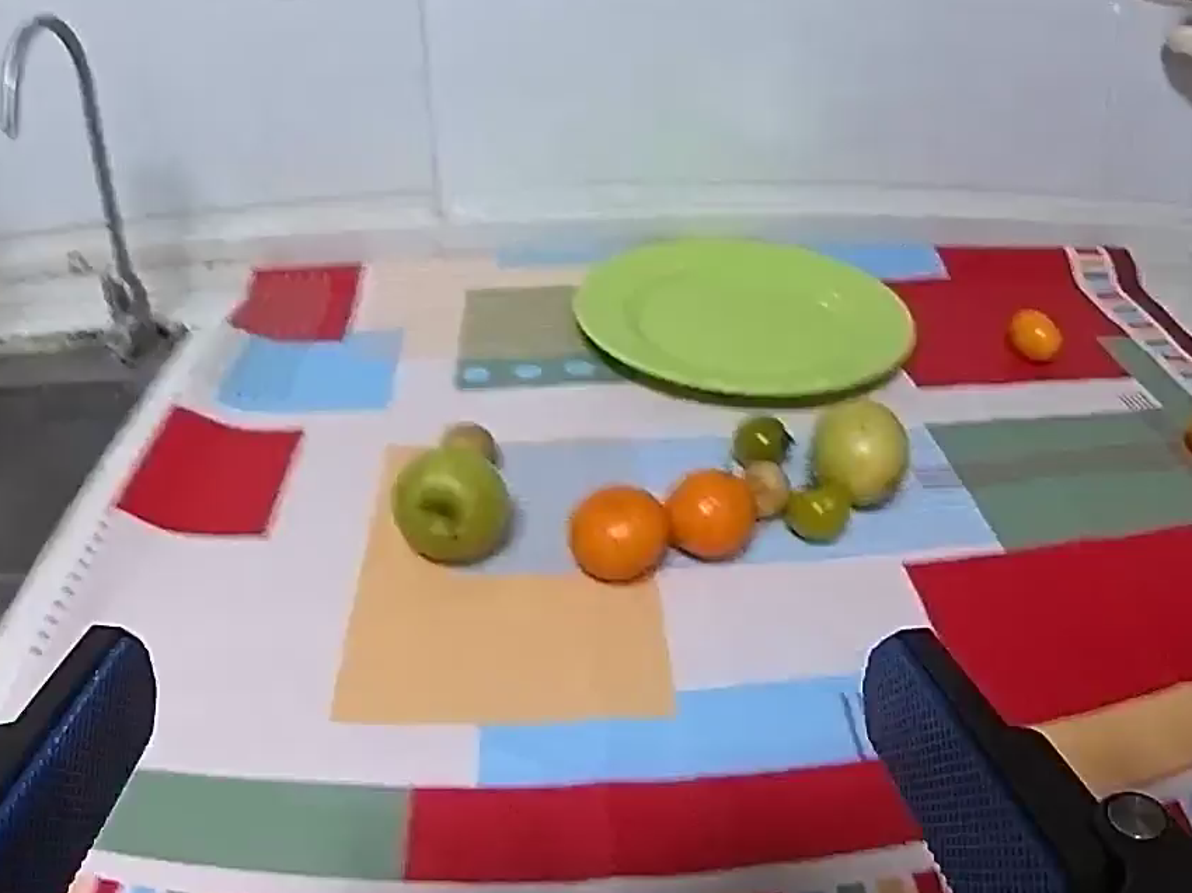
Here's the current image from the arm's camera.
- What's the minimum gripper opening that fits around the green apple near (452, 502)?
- 4.7 cm.
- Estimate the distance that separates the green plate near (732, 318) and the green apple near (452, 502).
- 27.7 cm.
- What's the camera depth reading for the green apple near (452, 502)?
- 35.3 cm.
